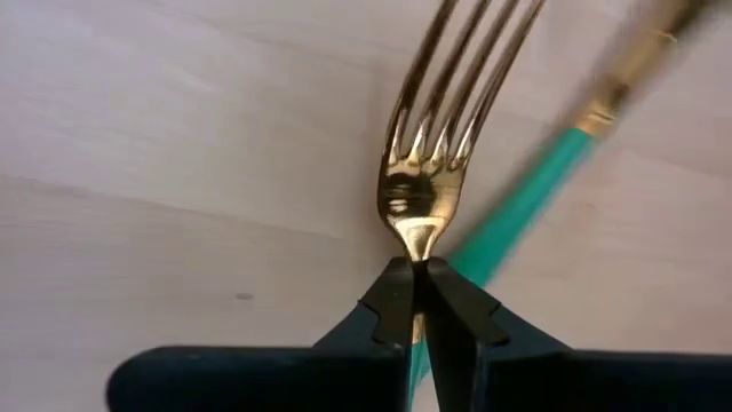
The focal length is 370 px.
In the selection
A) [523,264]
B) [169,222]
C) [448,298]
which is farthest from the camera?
[523,264]

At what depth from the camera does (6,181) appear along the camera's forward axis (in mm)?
88

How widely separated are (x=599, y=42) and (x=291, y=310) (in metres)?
0.126

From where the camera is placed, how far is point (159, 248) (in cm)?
10.2

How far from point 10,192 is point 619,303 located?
19.4 cm

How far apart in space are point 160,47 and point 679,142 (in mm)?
166

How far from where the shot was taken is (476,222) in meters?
0.119

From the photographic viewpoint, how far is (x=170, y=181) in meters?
0.098

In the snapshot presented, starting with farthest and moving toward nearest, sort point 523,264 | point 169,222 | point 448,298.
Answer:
point 523,264 > point 169,222 > point 448,298

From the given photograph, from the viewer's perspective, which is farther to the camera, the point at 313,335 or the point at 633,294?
the point at 633,294

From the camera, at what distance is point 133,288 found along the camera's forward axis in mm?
103

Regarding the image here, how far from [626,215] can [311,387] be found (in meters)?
0.137

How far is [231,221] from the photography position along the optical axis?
104 millimetres

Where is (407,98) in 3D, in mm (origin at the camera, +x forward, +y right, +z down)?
(104, 11, -31)

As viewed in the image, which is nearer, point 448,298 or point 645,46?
point 448,298

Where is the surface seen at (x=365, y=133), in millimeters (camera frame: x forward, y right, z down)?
(105, -1, -22)

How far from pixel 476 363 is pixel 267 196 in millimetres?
71

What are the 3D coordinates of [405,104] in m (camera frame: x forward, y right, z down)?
(0.104, 0.010, -0.029)

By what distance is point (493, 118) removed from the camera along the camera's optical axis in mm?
112

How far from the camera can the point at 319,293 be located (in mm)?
115

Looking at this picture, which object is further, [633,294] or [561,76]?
[633,294]

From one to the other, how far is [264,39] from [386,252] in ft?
0.224

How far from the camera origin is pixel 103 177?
0.094 meters
